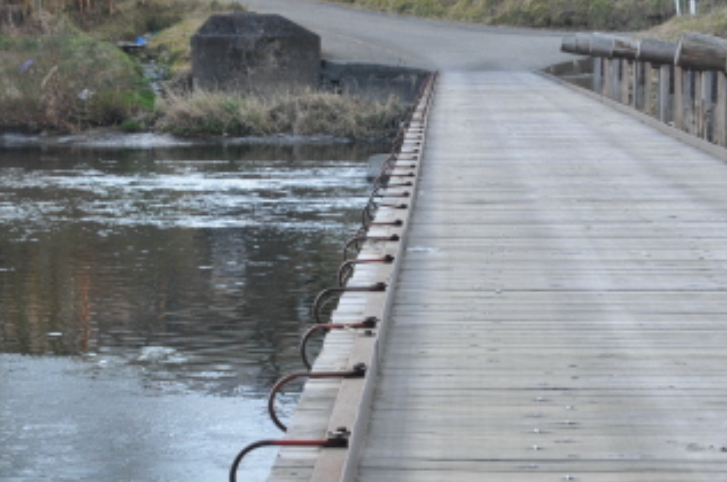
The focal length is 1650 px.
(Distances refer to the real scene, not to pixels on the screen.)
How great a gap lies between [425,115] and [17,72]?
425 inches

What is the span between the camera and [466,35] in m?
31.4

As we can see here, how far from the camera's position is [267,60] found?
25.5 m

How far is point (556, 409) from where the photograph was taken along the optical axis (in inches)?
181

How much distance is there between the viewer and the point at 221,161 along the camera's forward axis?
22047mm

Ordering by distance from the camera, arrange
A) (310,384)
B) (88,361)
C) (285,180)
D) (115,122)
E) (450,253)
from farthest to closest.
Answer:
1. (115,122)
2. (285,180)
3. (88,361)
4. (450,253)
5. (310,384)

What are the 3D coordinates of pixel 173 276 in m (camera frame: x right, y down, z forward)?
(-1.51, 0.28, 13.11)

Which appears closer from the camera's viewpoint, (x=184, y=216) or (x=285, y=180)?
(x=184, y=216)

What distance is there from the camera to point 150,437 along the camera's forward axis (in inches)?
325

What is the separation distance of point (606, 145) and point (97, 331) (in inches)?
170

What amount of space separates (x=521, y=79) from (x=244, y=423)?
14851mm

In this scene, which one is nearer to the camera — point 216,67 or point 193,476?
point 193,476

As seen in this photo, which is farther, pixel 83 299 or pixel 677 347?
pixel 83 299

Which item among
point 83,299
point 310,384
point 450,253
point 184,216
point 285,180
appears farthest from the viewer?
point 285,180

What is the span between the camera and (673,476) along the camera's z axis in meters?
3.93

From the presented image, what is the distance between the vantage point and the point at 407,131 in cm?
1509

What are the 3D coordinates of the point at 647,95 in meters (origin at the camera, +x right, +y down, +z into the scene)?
(3.11, -1.59, 17.99)

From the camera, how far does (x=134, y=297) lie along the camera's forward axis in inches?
482

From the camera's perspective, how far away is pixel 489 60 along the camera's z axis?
2698 centimetres

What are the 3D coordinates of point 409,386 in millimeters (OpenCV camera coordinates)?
(136, 430, 4873)

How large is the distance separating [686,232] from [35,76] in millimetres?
18934

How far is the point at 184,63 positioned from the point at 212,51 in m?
1.59

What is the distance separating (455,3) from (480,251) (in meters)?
29.1
